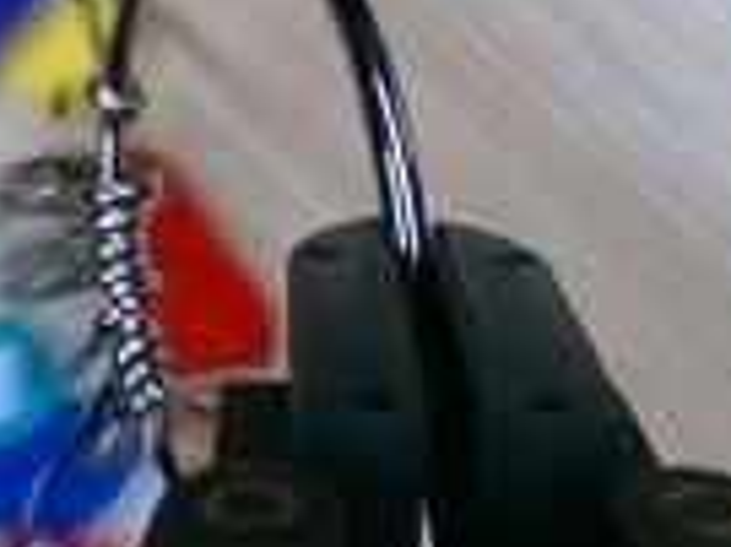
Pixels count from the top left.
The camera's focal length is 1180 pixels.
depth reading for the spot at (181,181): 20cm
depth reading for the spot at (46,62): 20cm
depth reading for the spot at (495,441): 8cm
depth reading for the spot at (181,257): 20cm
